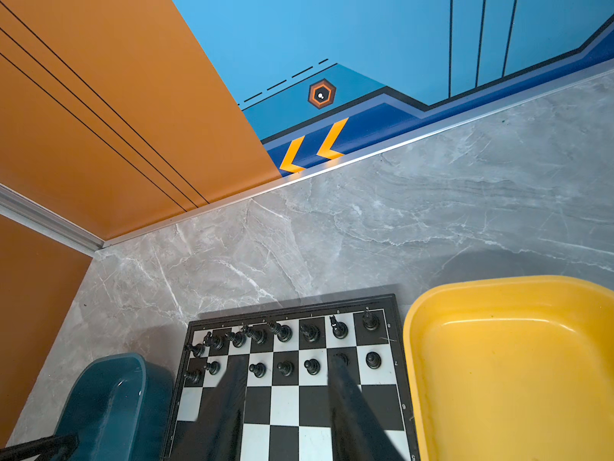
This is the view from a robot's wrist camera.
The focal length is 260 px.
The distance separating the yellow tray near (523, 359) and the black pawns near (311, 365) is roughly 200 mm.
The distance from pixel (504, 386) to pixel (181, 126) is 551 mm.
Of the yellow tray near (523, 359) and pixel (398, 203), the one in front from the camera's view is the yellow tray near (523, 359).
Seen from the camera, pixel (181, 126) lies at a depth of 452 mm.
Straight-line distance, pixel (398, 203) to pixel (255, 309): 264 mm.
